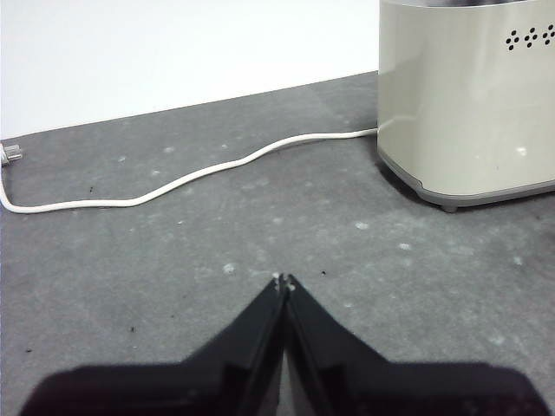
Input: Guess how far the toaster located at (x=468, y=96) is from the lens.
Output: approximately 29.4 cm
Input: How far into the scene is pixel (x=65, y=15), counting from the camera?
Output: approximately 61.1 cm
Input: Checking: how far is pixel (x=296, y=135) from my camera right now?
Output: approximately 55.9 cm
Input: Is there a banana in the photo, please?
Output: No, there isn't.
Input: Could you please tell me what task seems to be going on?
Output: The gripper is over a dark surface with a corded appliance on it, but the exact task isn't clear.
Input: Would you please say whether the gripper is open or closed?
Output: The gripper appears to be closed, with its fingertips together.
